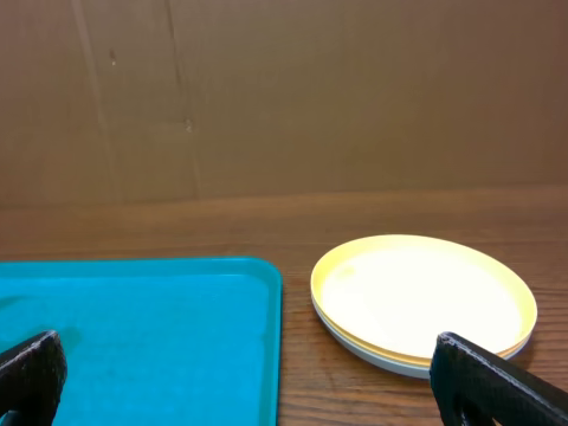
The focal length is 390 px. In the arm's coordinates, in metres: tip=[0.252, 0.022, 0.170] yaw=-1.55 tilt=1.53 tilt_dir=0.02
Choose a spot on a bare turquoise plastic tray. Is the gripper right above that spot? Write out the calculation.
Bare turquoise plastic tray: at (108, 321)
Spot straight below the gripper: below the picture
Offset right in the picture: about -0.159 m
Offset up in the picture: about 0.227 m
Picture right, in the arm's axes = (cos(yaw), sin(yaw)) = (cos(-1.55), sin(-1.55)) = (0.021, -1.000)
Picture up, in the arm's axes = (-sin(yaw), cos(yaw)) = (1.000, 0.021)
Move = offset right * picture right + offset up * picture up = -0.159 * (0.021, -1.000) + 0.227 * (1.000, 0.021) = (0.224, 0.164) m
Goal = tip + move = (0.252, 0.022) + (0.224, 0.164) = (0.476, 0.186) m
Distance to move = sqrt(0.224^2 + 0.164^2) = 0.278 m
Lined up (within 0.02 m)? 0.278 >= 0.02, so no
